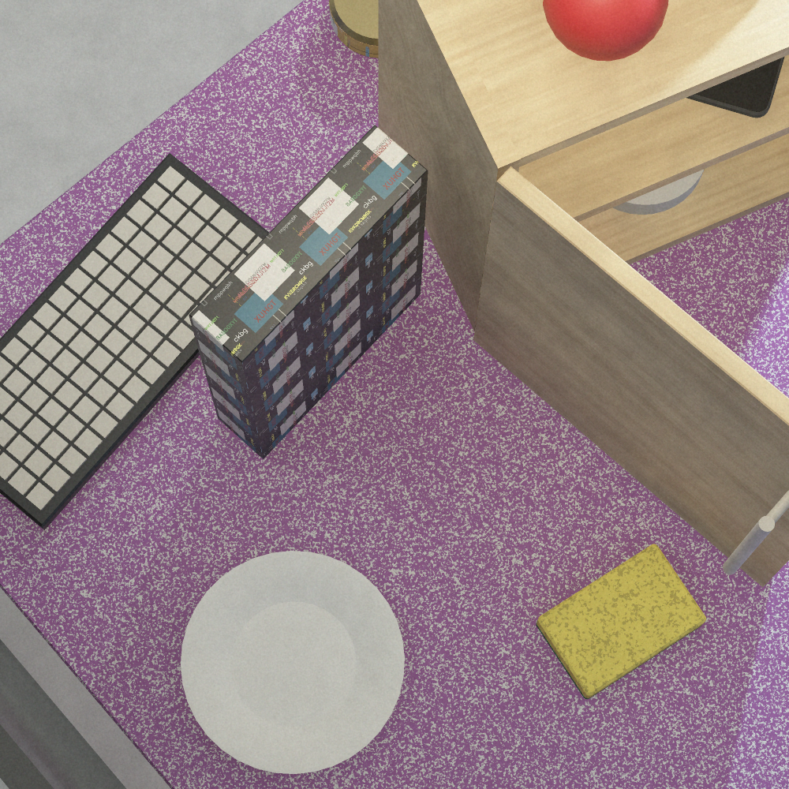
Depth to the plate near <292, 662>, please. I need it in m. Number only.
1.75
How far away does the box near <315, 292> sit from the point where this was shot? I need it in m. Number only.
1.54
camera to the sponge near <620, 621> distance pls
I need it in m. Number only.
1.74
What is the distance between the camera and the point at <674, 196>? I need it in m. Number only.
1.82
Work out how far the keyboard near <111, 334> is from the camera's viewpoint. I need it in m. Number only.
1.81
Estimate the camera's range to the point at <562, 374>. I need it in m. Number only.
1.71
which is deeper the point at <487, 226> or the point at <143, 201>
point at <143, 201>
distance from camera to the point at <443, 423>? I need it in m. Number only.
1.81
